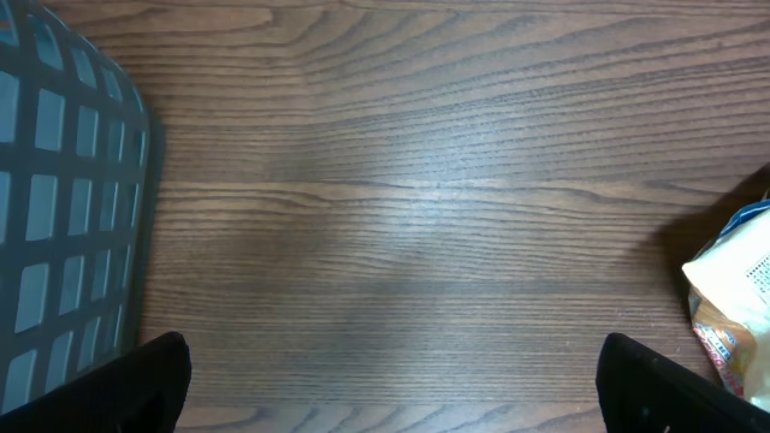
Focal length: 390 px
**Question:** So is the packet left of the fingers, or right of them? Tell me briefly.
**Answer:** Right, I think.

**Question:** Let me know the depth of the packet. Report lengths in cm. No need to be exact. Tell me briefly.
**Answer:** I'd estimate 25 centimetres.

